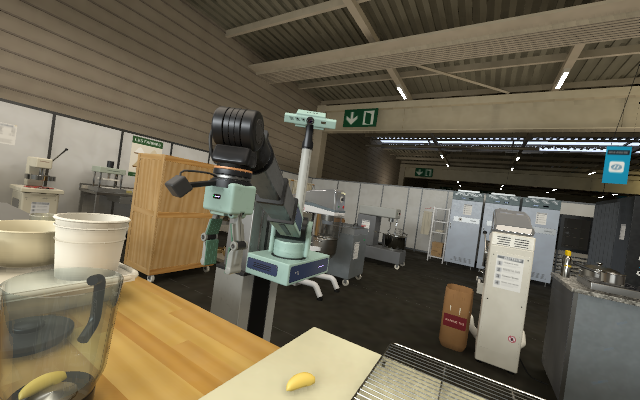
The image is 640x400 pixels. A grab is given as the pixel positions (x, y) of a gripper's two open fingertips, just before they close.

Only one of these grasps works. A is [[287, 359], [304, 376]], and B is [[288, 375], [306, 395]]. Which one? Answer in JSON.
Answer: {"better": "B", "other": "misses"}

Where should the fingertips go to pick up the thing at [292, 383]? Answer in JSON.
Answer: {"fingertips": [[281, 391], [316, 377]]}

